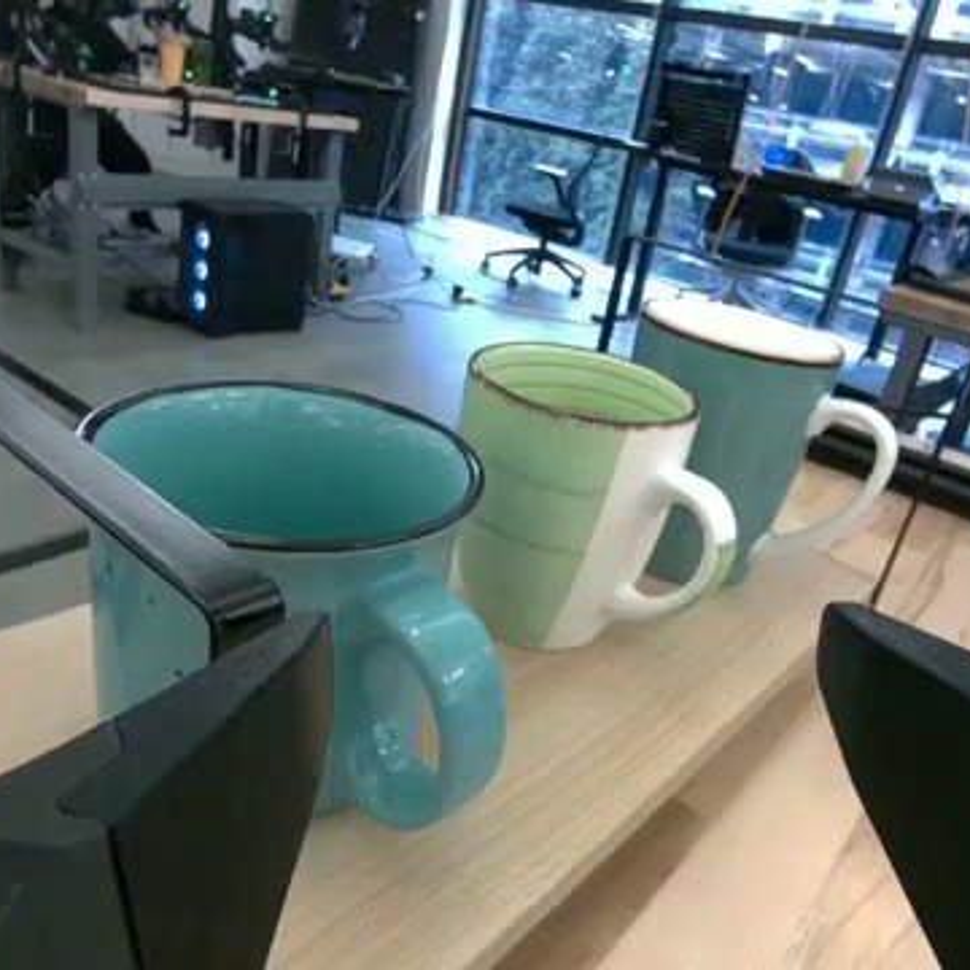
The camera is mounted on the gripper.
Under 0.4 meters from my fingertips to the light-green mug at pixel (577, 421)? Reply YES or NO.
=> YES
How far across, left or right, is the teal-blue mug at pixel (332, 483) from the jaws, in meters?
=> left by 0.064
Find the depth of the handle at pixel (680, 486). (Unit: meters)
=> 0.311
Which way must you shift to be aligned with the handle at pixel (680, 486): left or right?
=> right
